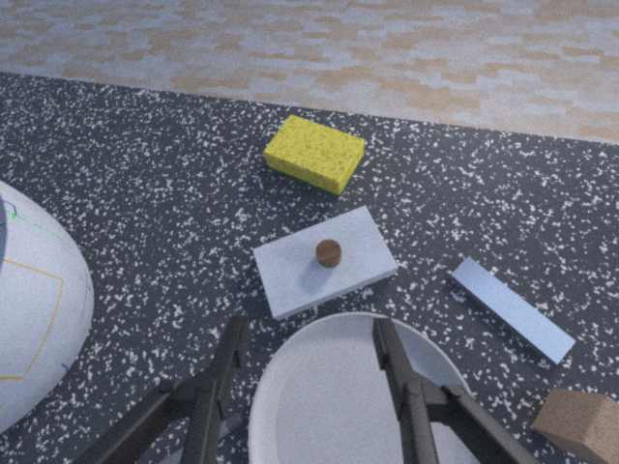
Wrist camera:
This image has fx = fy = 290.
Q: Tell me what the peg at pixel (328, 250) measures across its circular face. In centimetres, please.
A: 2.4 cm
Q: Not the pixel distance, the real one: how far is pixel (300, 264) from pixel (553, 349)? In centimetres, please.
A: 22.2 cm
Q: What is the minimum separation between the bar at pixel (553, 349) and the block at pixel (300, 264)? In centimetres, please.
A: 4.9 cm
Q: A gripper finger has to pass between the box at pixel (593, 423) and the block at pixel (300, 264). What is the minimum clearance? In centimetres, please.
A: 14.9 cm
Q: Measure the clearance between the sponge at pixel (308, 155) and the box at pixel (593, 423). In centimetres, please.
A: 24.9 cm
